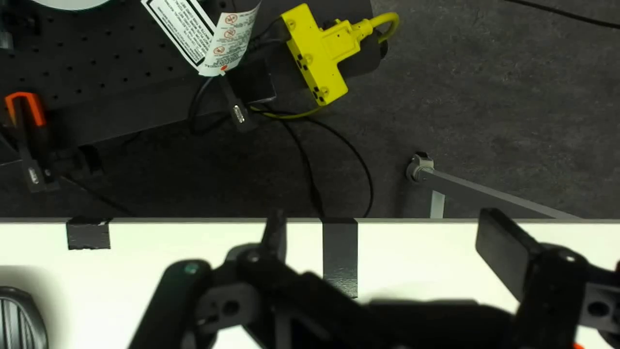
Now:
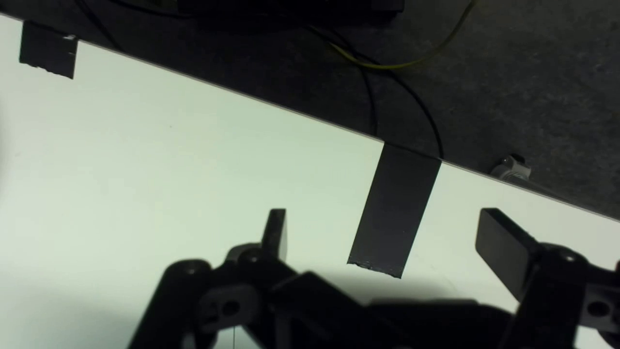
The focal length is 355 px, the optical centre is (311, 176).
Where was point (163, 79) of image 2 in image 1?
[173, 229]
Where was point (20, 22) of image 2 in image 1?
[63, 224]
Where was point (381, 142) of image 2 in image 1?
[320, 223]
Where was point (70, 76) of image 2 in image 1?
[108, 247]
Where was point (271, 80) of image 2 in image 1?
[210, 151]
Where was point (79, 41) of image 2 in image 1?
[109, 224]
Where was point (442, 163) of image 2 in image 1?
[359, 223]
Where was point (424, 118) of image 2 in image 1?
[343, 144]
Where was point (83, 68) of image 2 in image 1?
[116, 239]
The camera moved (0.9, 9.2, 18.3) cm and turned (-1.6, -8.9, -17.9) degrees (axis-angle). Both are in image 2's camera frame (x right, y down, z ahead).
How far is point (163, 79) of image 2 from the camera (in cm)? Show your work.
Same point in image 1: (173, 229)
Lens distortion: small
With the camera's turn undone = (173, 229) rotated by (1.6, 8.9, 17.9) degrees = (225, 182)
Parallax in y = 182 - 79 = 103 px
Pixels from centre = 182 - 176 = 6 px
Depth = (focal length * move down - pixels from centre * move ahead) / parallax = (355 * 9.2 - 6 * 18.3) / 103 = (3266 - 109.8) / 103 = 3156.2 / 103 = 30.6 cm
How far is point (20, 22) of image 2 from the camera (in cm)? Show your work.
Same point in image 1: (63, 224)
Lens distortion: small
With the camera's turn undone = (63, 224) rotated by (1.6, 8.9, 17.9) degrees = (136, 147)
Parallax in y = 147 - 22 = 125 px
Pixels from centre = 147 - 176 = -29 px
Depth = (focal length * move down - pixels from centre * move ahead) / parallax = (355 * 9.2 - (-29) * 18.3) / 125 = (3266 - (-530.7)) / 125 = 3796.7 / 125 = 30.4 cm
